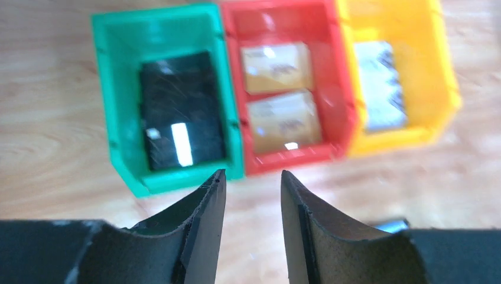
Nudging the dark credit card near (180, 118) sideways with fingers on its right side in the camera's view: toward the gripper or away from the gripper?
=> Away from the gripper.
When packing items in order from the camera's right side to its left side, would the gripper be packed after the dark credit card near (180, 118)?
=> No.
